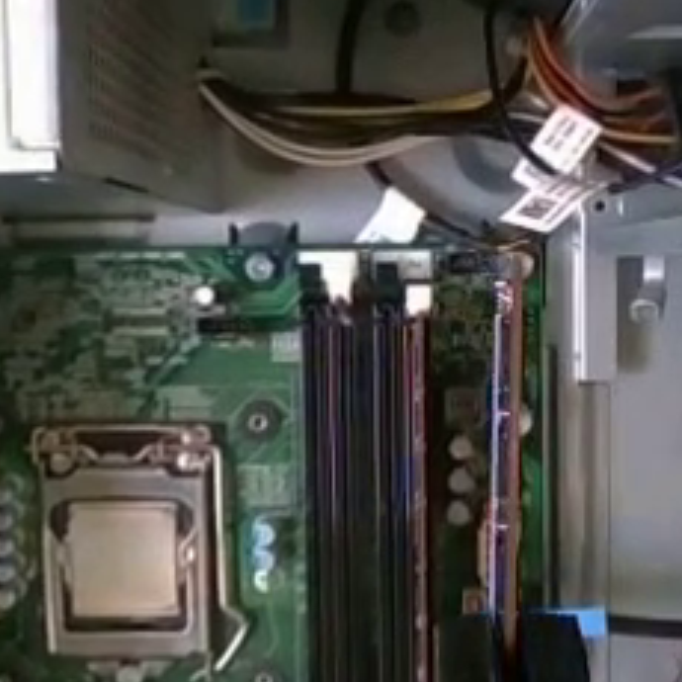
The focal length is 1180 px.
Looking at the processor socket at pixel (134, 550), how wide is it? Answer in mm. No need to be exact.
50 mm
